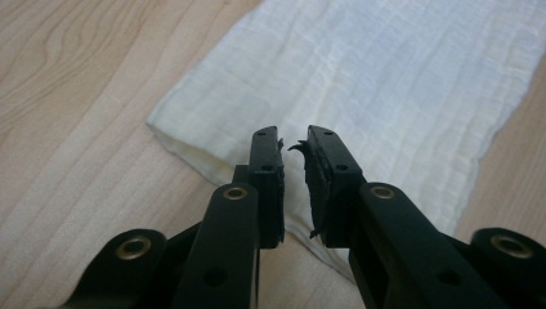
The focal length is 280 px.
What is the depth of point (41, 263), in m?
0.111
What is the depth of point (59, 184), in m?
0.120
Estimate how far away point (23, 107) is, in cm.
12.8
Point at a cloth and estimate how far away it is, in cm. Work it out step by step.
Location: (404, 74)
Endpoints: (207, 54), (505, 119)
Span in pixels = sqrt((505 - 207)^2 + (119 - 54)^2) = 305 px
True span: about 16.6 cm
Distance from the camera = focal length * true span / span in pixels = 280 * 16.6 / 305 = 15.2 cm
